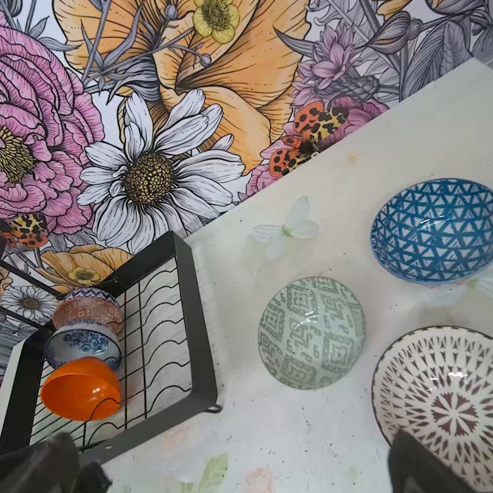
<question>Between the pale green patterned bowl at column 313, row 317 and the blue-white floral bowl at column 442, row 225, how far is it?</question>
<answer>0.175 meters</answer>
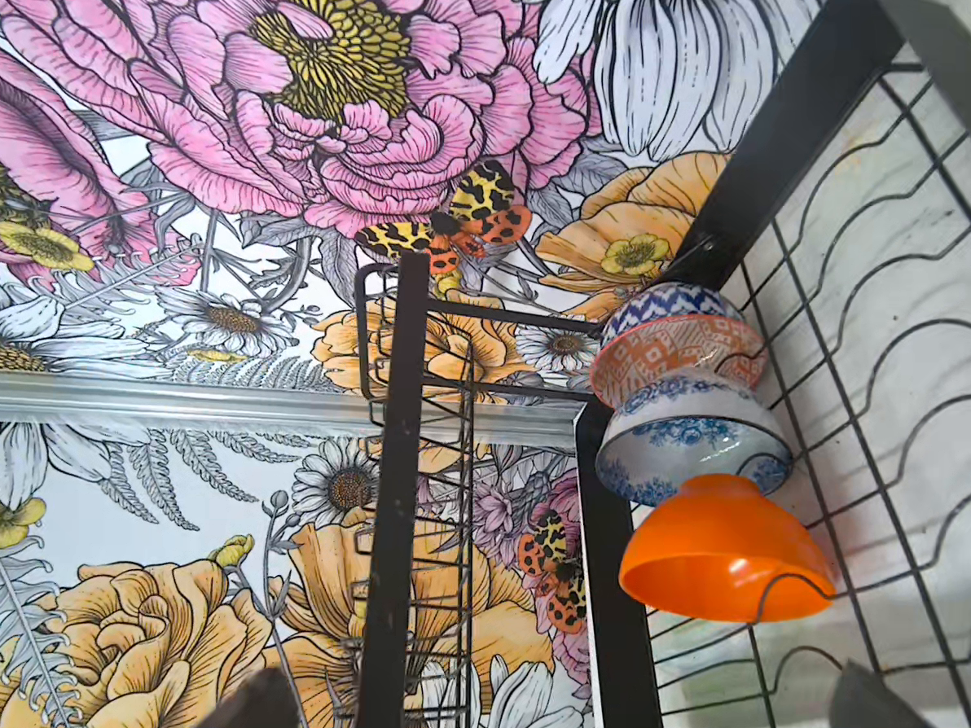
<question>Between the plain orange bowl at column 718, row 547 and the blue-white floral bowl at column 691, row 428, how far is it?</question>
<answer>0.063 meters</answer>
